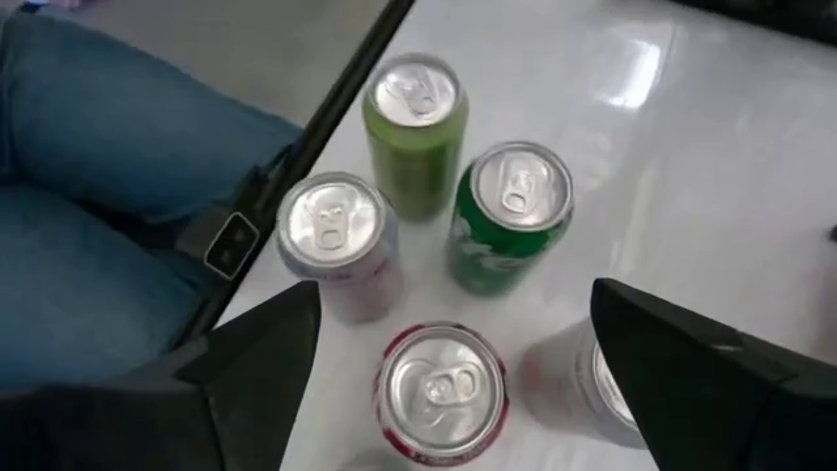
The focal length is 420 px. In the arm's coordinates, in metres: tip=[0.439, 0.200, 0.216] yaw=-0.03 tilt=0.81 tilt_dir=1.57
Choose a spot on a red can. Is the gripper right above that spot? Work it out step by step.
Red can: at (441, 393)
Going straight down, the gripper lands at: (447, 365)
Error right in the image ≈ -0.003 m
Error up in the image ≈ -0.011 m
Image right, in the arm's axes = (cos(yaw), sin(yaw)) = (cos(-0.03), sin(-0.03)) = (1.000, -0.030)
Image up, in the arm's axes = (-sin(yaw), cos(yaw)) = (0.030, 1.000)
Move = error right × image right + error up × image up = -0.003 × (1.000, -0.030) + (-0.011) × (0.030, 1.000) = (-0.003, -0.011) m
Goal = tip + move = (0.439, 0.200) + (-0.003, -0.011) = (0.436, 0.189) m
Distance to move = √((-0.003)² + (-0.011)²) = 0.011 m
Lined up (within 0.02 m)? 0.011 < 0.02, so yes
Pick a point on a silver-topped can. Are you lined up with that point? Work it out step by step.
Silver-topped can: at (338, 247)
Going straight down, the gripper lands at: (447, 365)
Error right in the image ≈ -0.054 m
Error up in the image ≈ 0.056 m
Image right, in the arm's axes = (cos(yaw), sin(yaw)) = (cos(-0.03), sin(-0.03)) = (1.000, -0.030)
Image up, in the arm's axes = (-sin(yaw), cos(yaw)) = (0.030, 1.000)
Move = error right × image right + error up × image up = -0.054 × (1.000, -0.030) + 0.056 × (0.030, 1.000) = (-0.052, 0.058) m
Goal = tip + move = (0.439, 0.200) + (-0.052, 0.058) = (0.387, 0.258) m
Distance to move = √((-0.052)² + 0.058²) = 0.078 m
Lined up (within 0.02 m)? 0.078 ≥ 0.02, so no
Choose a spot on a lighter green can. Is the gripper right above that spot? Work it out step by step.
Lighter green can: at (417, 132)
Going straight down, the gripper lands at: (447, 365)
Error right in the image ≈ -0.014 m
Error up in the image ≈ 0.131 m
Image right, in the arm's axes = (cos(yaw), sin(yaw)) = (cos(-0.03), sin(-0.03)) = (1.000, -0.030)
Image up, in the arm's axes = (-sin(yaw), cos(yaw)) = (0.030, 1.000)
Move = error right × image right + error up × image up = -0.014 × (1.000, -0.030) + 0.131 × (0.030, 1.000) = (-0.010, 0.131) m
Goal = tip + move = (0.439, 0.200) + (-0.010, 0.131) = (0.429, 0.331) m
Distance to move = √((-0.010)² + 0.131²) = 0.131 m
Lined up (within 0.02 m)? 0.131 ≥ 0.02, so no
